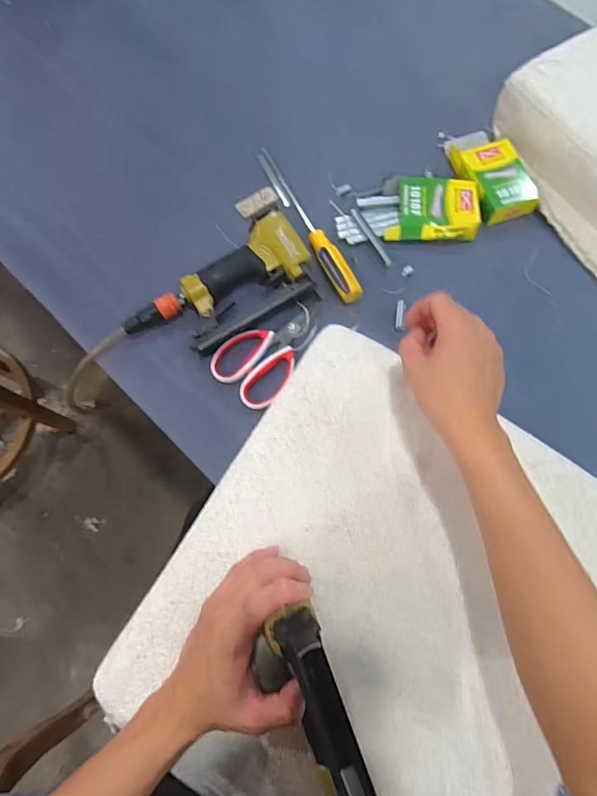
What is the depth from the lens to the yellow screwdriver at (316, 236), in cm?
62.5
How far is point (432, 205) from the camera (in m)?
0.616
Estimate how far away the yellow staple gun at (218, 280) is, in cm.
57.9
